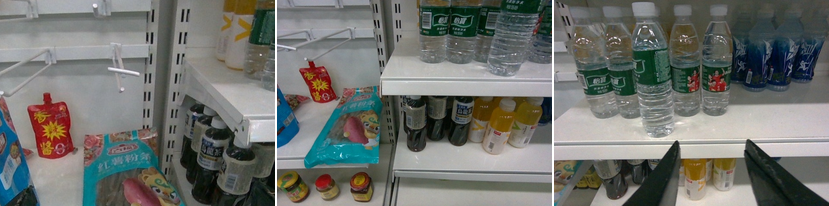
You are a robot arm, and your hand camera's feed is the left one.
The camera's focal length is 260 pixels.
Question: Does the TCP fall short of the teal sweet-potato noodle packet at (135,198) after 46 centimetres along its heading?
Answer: No.

